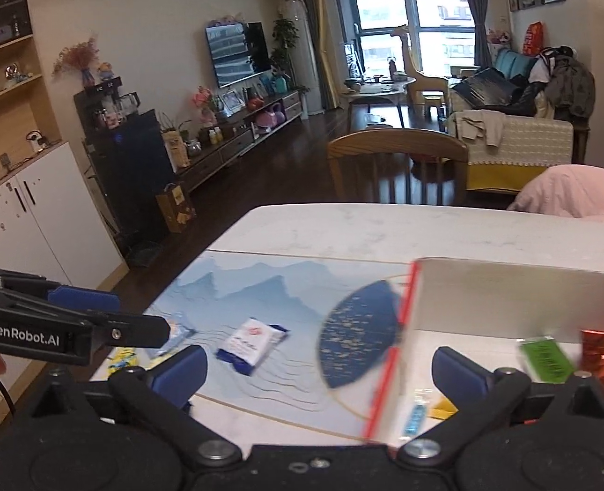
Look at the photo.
Which one is deeper in the image, the box at pixel (x=520, y=295) or the point at (x=119, y=26)?
the point at (x=119, y=26)
What distance separates the thin blue stick at pixel (x=415, y=414) from the camera?
around 0.3 m
Is the point at (x=289, y=152) or the point at (x=142, y=186) the nearer one?
the point at (x=142, y=186)
farther from camera: the point at (x=358, y=69) or the point at (x=183, y=128)?
the point at (x=358, y=69)
What's the spatial distance between the thin blue stick at pixel (x=415, y=414) and the point at (x=490, y=59)?
around 4.7 m
Distance of the point at (x=490, y=59) from the lens?
around 3.5 m
please estimate depth for the point at (x=296, y=220)
around 0.7 m
